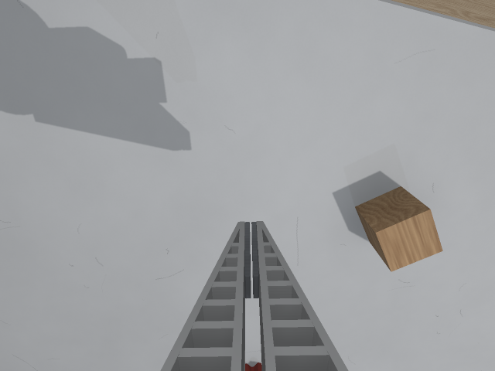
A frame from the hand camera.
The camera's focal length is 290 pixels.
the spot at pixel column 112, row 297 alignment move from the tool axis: left by 11.3 centimetres, down by 10.8 centimetres
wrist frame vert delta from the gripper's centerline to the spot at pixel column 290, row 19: up by 9.4 centimetres
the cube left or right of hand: right
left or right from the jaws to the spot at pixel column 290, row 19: right
